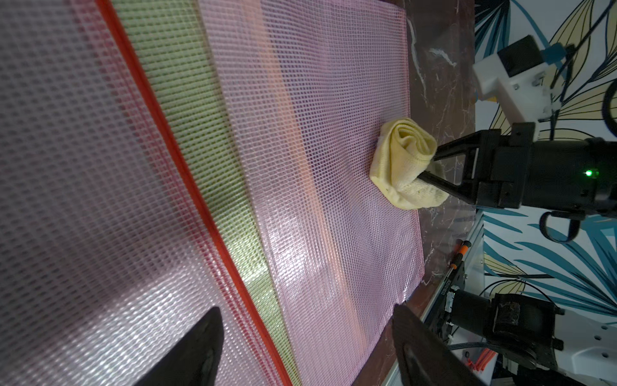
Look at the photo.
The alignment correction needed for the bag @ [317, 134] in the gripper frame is 0.008 m right and 0.047 m up.
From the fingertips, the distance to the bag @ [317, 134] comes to 0.126 m.
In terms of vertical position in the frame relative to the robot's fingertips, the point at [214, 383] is further down.
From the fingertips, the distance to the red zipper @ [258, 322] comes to 0.079 m.
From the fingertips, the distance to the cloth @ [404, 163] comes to 0.172 m.
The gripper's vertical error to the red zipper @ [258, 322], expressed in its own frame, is 0.060 m down.
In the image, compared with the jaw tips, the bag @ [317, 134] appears higher.
